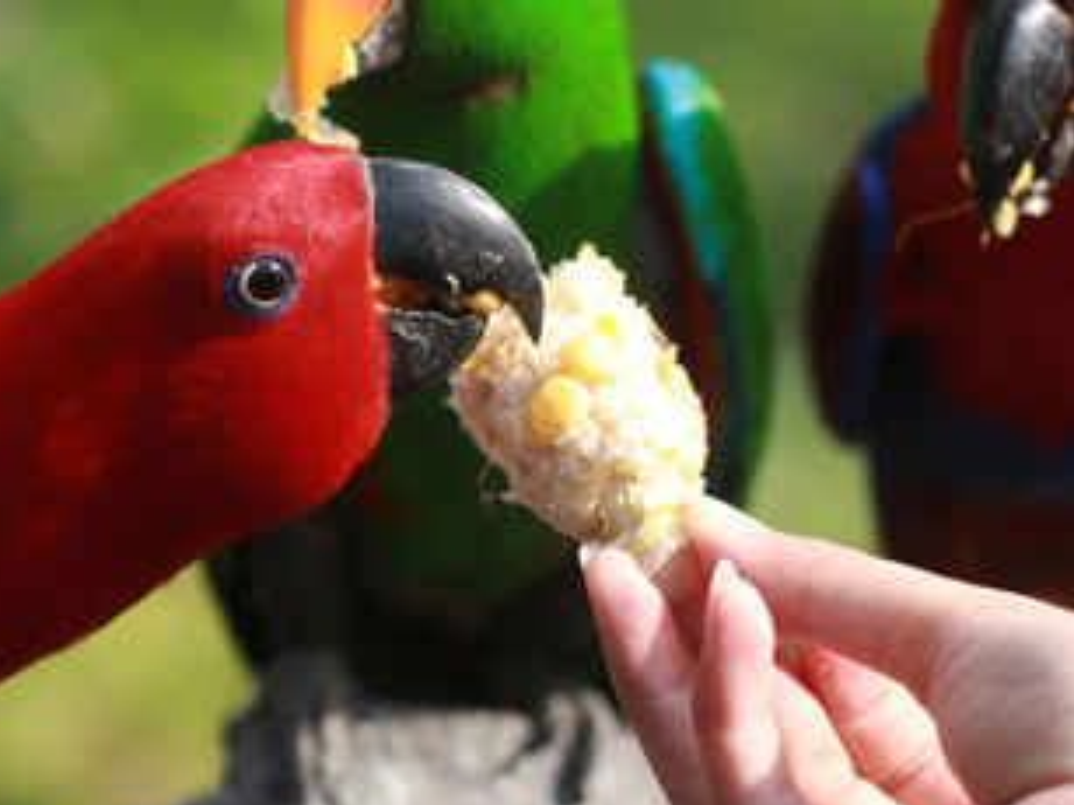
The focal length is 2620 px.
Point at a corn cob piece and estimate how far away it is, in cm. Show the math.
Pixel: (589, 414)
Opposite edges: (550, 271), (662, 565)
Apparent size = √((662 − 550)² + (565 − 271)²) = 315 px
True size ≈ 5.2 cm
Depth = focal length × true size ÷ apparent size = 2620 × 5.2 ÷ 315 = 43.3 cm
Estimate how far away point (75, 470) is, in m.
0.43
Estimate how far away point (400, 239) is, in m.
0.43
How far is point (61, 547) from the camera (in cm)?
44.0
